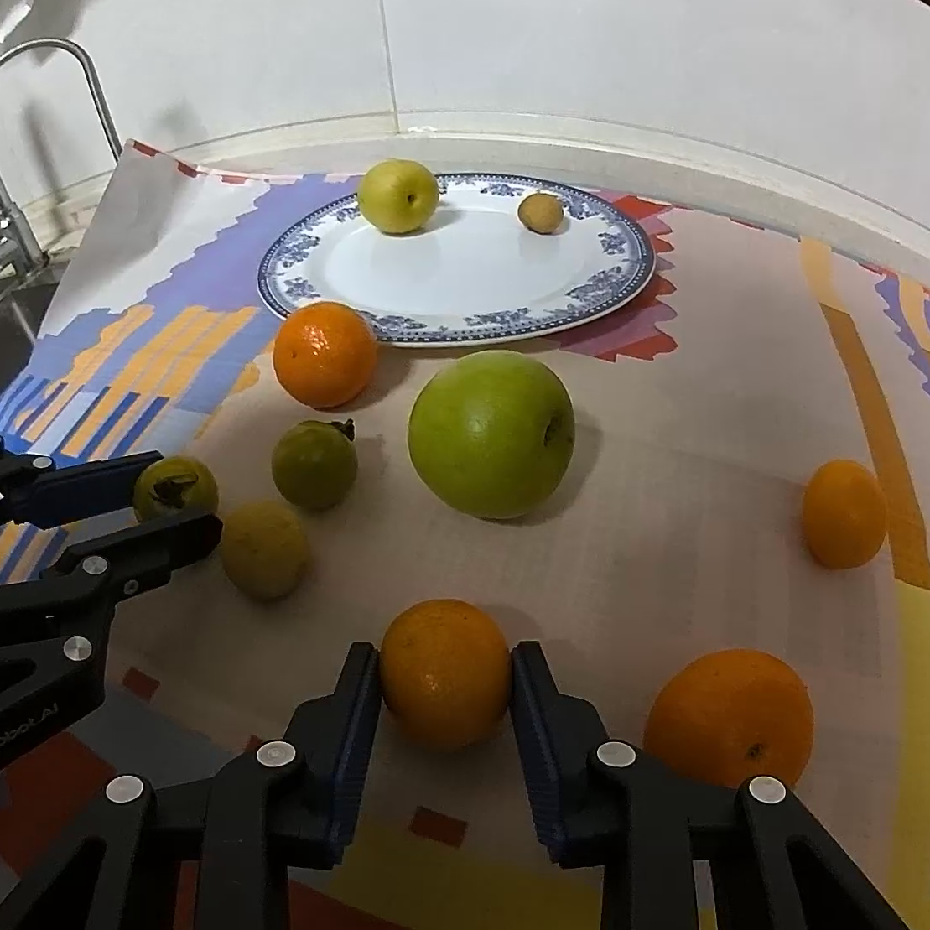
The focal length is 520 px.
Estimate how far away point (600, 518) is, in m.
0.159
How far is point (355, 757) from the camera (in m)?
0.080
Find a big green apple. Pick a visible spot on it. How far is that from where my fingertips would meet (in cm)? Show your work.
Where the fingertips would meet: pixel (448, 660), depth ~ 12.9 cm
Big green apple: pixel (490, 423), depth ~ 13.0 cm
Forward = object depth - fingertip depth = 13.0 - 12.9 = 0.1 cm
Right of the fingertips ~ 1.0 cm
Down from the fingertips ~ -6.1 cm
Straight-line distance = sqrt(forward**2 + right**2 + down**2) = sqrt(0.1**2 + 1.0**2 + (-6.1)**2) = 6.2 cm
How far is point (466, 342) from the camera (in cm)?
19.6
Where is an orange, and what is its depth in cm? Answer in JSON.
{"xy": [732, 718], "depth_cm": 8.9}
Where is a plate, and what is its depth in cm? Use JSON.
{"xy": [471, 278], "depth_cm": 24.3}
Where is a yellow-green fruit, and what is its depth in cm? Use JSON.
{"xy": [267, 551], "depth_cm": 13.8}
